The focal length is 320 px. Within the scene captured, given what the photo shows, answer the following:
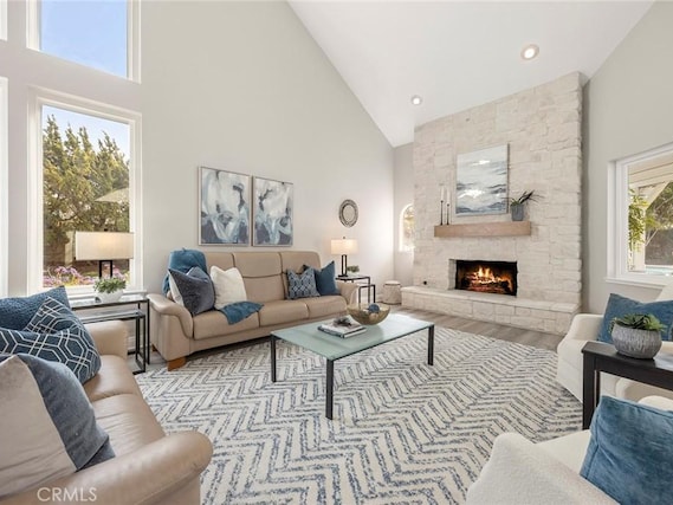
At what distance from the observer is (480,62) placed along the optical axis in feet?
13.8

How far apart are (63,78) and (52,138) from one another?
55cm

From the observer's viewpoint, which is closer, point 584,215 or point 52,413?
point 52,413

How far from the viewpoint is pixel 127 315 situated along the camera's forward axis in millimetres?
2802

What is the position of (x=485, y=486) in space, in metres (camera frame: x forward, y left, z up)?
(0.85, -0.40, -0.63)

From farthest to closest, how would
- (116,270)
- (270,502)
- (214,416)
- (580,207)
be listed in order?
(580,207), (116,270), (214,416), (270,502)

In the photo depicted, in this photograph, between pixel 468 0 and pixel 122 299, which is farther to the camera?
pixel 468 0

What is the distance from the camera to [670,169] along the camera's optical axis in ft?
10.5

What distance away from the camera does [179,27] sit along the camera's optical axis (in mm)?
3558

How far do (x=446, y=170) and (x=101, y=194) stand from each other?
4699 mm

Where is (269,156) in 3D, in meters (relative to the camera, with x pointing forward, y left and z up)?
(4.38, 0.92, 1.32)

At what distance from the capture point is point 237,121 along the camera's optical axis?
4057mm

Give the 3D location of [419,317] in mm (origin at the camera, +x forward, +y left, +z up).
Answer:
(4585, -1209, -945)

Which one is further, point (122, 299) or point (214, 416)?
point (122, 299)

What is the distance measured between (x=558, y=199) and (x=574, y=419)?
10.1ft

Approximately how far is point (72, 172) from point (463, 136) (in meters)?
5.05

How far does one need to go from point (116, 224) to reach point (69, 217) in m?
0.38

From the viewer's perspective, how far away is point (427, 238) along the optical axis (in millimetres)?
5454

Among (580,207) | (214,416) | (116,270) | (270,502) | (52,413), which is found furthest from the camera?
(580,207)

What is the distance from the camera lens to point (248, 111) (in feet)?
13.7

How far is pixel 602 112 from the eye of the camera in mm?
3778

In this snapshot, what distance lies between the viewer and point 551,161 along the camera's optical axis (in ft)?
13.6

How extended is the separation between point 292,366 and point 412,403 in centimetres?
113
